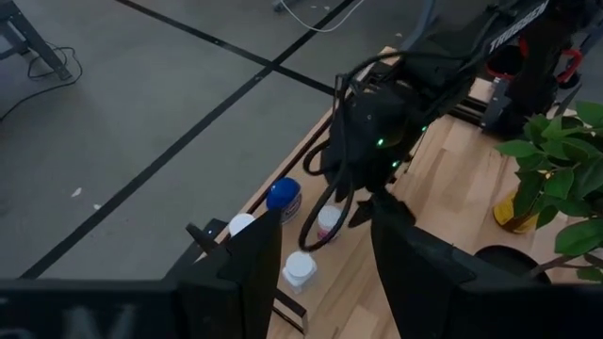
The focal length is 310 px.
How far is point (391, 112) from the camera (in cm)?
32.0
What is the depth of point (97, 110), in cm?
201.5
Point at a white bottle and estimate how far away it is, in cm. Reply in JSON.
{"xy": [300, 265], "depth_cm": 44.6}
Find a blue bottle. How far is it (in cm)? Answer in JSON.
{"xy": [284, 198], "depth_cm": 50.8}
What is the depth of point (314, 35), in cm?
247.3
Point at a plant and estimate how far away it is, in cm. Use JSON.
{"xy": [558, 153], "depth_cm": 26.6}
